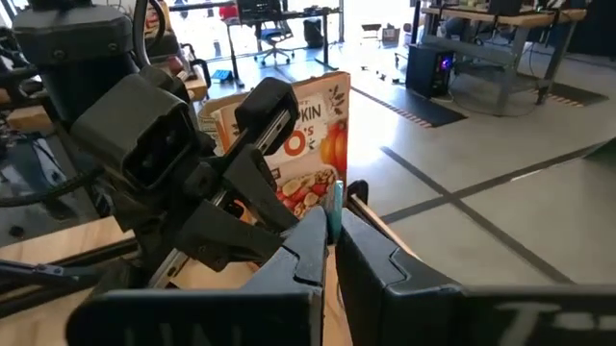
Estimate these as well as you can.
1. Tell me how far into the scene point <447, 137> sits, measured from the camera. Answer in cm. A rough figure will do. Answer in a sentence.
The camera sees point <447, 137> at a depth of 264 cm.
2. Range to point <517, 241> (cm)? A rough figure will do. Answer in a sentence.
Measured from the camera, point <517, 241> is 164 cm away.
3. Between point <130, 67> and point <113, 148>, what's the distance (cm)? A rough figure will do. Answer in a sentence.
The 3D distance between point <130, 67> and point <113, 148> comes to 9 cm.
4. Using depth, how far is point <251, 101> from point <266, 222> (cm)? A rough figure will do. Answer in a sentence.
Taking depth into account, point <251, 101> and point <266, 222> are 8 cm apart.
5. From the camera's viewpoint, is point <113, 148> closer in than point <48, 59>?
Yep.
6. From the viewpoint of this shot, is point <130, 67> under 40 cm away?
Yep.
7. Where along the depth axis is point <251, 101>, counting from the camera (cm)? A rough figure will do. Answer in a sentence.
Point <251, 101> has a depth from the camera of 21 cm.
